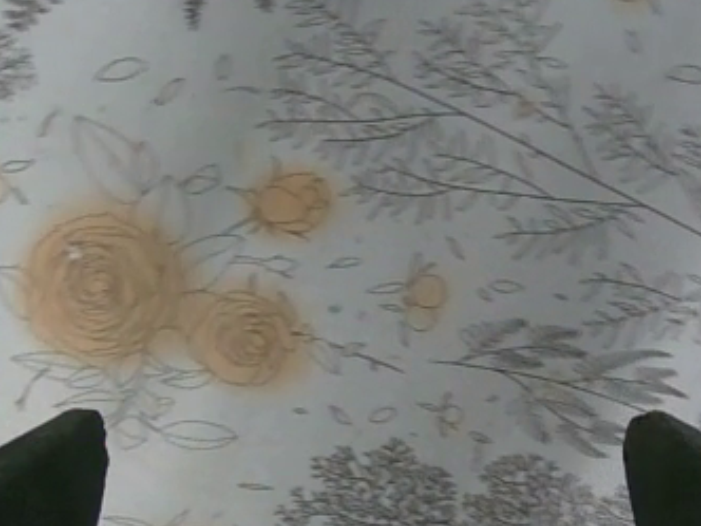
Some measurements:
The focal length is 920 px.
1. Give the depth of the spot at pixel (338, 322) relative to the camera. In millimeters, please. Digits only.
253
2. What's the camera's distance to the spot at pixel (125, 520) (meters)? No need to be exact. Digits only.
0.26
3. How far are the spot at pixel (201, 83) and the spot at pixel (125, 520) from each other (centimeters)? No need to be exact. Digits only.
12
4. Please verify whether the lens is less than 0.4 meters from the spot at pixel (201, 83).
yes
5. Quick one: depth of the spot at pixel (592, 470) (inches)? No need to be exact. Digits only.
10
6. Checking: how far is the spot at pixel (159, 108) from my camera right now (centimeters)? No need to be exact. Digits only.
24
